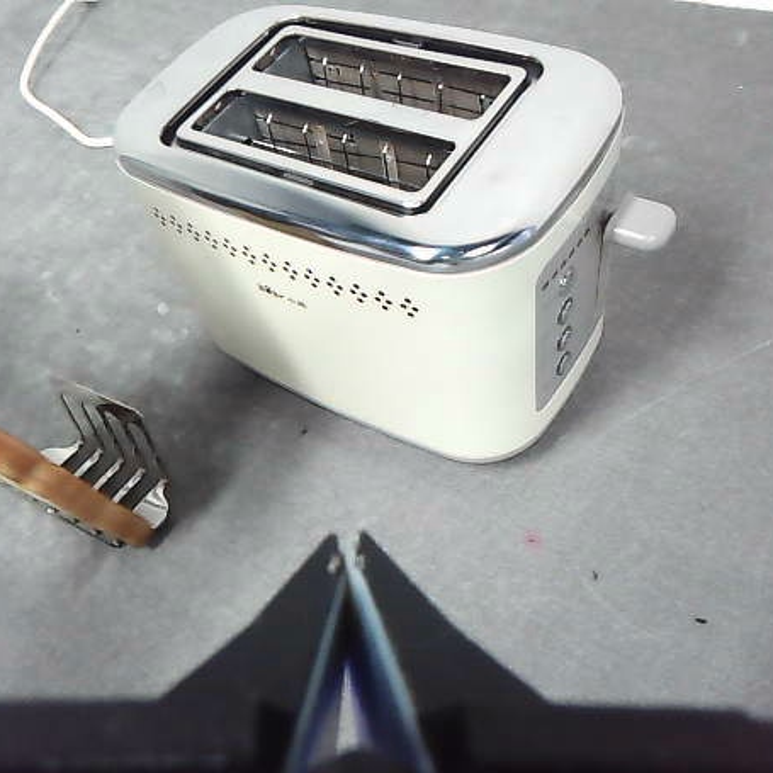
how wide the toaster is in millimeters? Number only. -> 288
